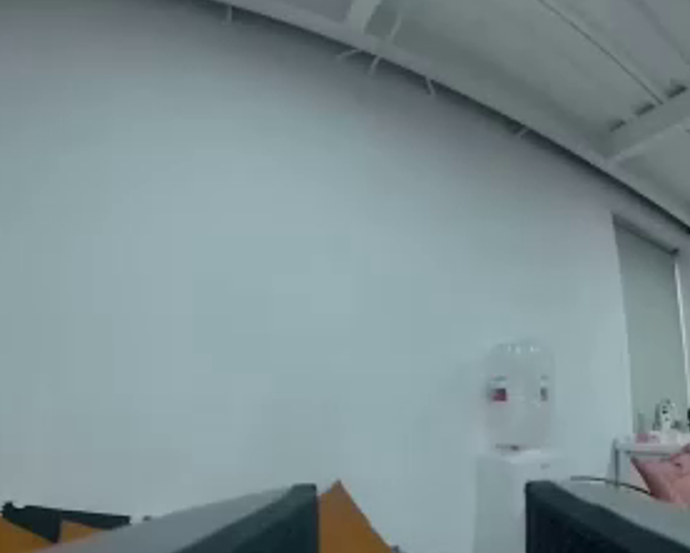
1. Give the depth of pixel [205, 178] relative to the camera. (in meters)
around 1.441m
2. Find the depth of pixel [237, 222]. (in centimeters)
around 143.3cm
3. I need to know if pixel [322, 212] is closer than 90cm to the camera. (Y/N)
N
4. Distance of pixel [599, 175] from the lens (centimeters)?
around 250.7cm
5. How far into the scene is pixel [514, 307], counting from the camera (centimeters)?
around 177.5cm
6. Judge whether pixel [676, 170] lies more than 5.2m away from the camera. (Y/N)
N
